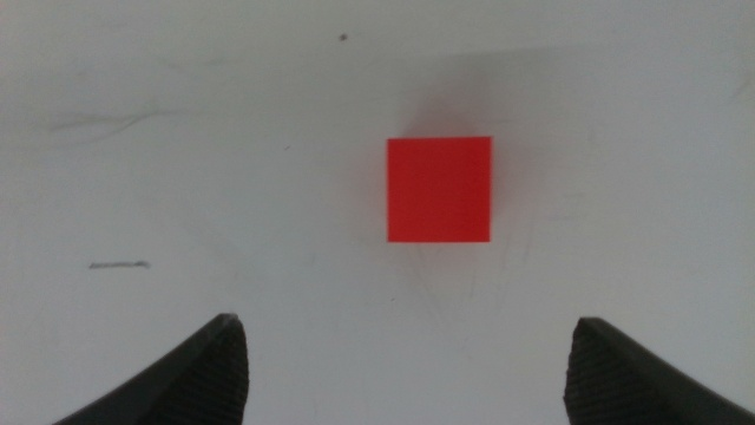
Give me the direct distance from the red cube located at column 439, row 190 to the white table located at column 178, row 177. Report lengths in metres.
0.161
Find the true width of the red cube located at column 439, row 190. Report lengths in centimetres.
4.9
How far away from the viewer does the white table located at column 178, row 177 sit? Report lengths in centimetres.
31.6
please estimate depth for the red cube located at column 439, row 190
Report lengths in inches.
9.9
